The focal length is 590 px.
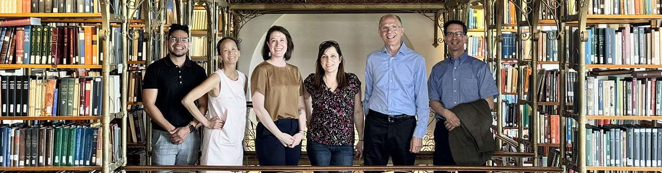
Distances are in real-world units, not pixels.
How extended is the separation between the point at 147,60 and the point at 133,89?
583 mm

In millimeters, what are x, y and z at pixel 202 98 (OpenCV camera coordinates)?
(-812, 74, 3709)

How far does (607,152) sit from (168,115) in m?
2.69

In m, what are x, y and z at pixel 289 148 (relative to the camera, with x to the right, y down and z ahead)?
(-0.25, 0.37, 3.49)

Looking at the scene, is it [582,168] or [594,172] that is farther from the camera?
[594,172]

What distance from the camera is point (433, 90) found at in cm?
379

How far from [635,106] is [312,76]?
1966mm

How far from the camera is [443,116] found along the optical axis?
3668mm

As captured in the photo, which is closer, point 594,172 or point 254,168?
point 254,168

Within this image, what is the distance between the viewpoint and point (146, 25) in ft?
16.1

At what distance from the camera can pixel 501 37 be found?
5461 mm

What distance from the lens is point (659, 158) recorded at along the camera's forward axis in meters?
3.58

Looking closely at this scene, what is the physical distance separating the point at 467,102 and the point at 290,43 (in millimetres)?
1170

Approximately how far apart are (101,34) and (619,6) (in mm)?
3056

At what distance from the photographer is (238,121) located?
3.48m

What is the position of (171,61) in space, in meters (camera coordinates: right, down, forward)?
(-0.99, -0.15, 3.67)

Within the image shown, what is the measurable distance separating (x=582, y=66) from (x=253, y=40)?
7013 millimetres

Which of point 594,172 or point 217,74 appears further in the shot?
point 594,172

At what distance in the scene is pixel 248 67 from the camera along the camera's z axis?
9820 millimetres

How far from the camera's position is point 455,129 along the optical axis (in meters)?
3.63

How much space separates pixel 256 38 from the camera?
977 centimetres
